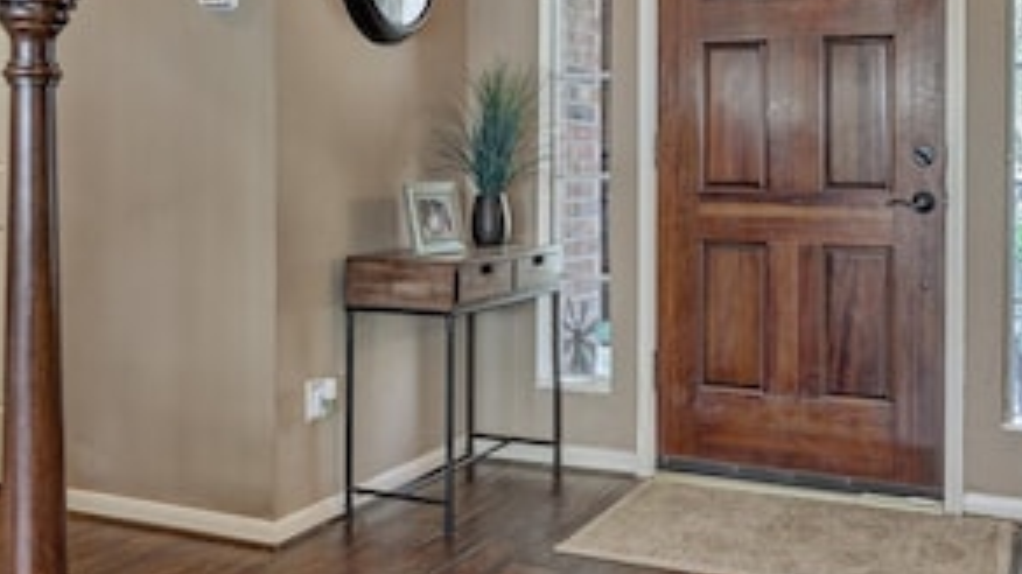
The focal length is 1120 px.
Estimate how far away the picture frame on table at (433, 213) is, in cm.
369.3
